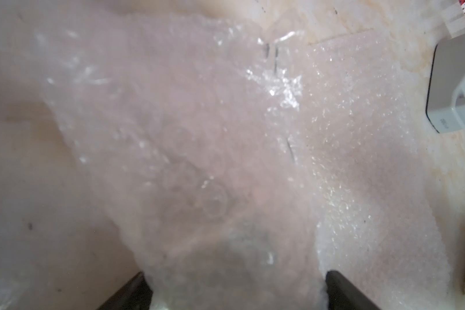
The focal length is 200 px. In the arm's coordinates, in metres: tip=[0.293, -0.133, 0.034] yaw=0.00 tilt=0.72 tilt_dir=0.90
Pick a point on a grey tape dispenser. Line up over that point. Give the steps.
Grey tape dispenser: pixel (458, 90)
Going straight down, the gripper lands at: (216, 264)
Gap right in the image ≈ 0.295 m
Gap up in the image ≈ 0.151 m
Image right, in the arm's axes = (cos(yaw), sin(yaw)) = (cos(0.00), sin(0.00)) = (1.000, 0.000)
Image up, in the arm's axes = (-sin(yaw), cos(yaw)) = (0.000, 1.000)
Move = gap right × image right + gap up × image up = 0.295 × (1.000, 0.000) + 0.151 × (0.000, 1.000) = (0.295, 0.151) m
New position = tip + move = (0.293, -0.133) + (0.295, 0.151) = (0.588, 0.018) m
Length of the move = √(0.295² + 0.151²) = 0.331 m
Already lined up (within 0.02 m)? 0.331 ≥ 0.02, so no
